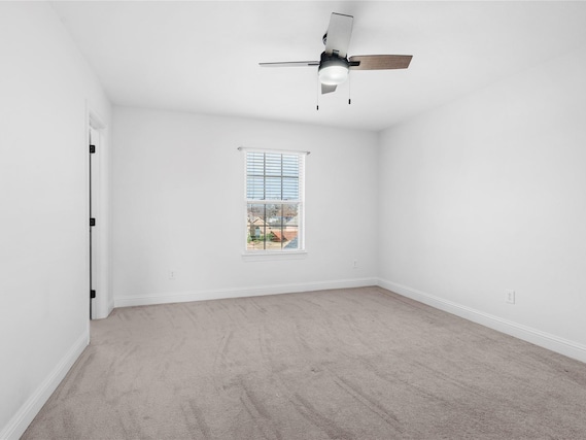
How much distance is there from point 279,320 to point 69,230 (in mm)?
2280

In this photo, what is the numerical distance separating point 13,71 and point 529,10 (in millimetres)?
3256

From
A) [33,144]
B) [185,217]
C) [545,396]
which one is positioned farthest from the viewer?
[185,217]

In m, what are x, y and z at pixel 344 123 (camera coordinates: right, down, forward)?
(0.78, -1.47, 5.06)

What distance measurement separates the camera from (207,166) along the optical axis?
4612 mm

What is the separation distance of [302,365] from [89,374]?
1619 mm

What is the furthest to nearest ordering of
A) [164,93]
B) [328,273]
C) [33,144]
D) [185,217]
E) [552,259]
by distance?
[328,273], [185,217], [164,93], [552,259], [33,144]

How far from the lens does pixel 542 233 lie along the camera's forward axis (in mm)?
3155

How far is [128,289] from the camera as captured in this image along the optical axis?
4.25 meters

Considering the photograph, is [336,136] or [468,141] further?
[336,136]

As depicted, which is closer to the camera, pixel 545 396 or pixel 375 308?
pixel 545 396

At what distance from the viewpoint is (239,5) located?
224 cm

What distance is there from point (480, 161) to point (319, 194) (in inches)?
88.5

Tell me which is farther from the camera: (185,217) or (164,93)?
(185,217)

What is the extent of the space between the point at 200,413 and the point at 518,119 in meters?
3.81

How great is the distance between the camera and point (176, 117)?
445cm

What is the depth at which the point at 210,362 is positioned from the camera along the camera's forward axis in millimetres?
2674

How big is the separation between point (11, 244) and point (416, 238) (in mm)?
4472

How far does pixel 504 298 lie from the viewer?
11.5 ft

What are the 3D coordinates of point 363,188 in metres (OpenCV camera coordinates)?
(1.16, -0.53, 5.55)

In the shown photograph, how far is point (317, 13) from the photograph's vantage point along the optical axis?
7.66ft

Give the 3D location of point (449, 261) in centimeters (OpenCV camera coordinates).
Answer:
(195, 51, 421)

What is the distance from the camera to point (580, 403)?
220cm
